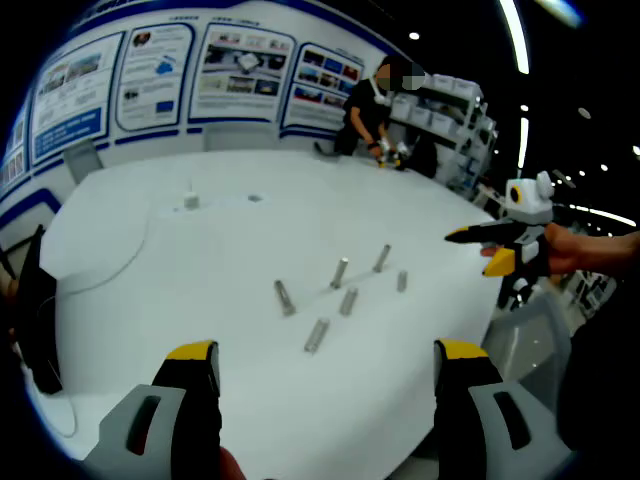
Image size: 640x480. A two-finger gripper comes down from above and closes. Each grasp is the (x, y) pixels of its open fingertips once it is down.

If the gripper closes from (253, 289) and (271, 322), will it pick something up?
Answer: No

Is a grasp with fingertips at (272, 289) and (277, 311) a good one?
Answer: Yes

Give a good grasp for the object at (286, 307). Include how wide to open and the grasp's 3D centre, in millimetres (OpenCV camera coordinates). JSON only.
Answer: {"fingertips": [[272, 313], [291, 290]], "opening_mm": 48, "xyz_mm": [-53, 74, 267]}

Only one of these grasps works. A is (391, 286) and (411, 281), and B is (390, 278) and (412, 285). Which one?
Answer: B

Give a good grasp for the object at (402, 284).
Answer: [[389, 277], [413, 285]]

